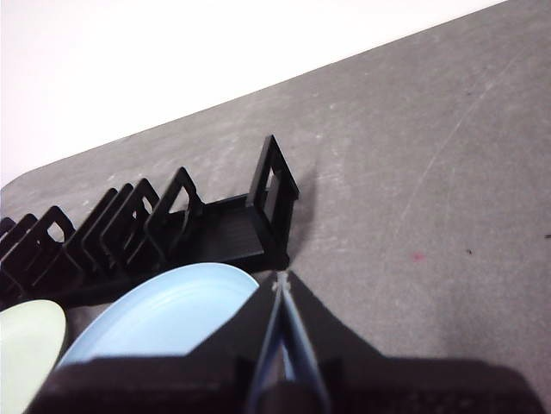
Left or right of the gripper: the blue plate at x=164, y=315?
Easy: left.

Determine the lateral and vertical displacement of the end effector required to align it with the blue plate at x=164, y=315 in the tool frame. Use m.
It's 0.099 metres left and 0.133 metres down in the gripper's frame.

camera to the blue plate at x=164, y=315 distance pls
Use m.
Somewhere near 0.329 metres.

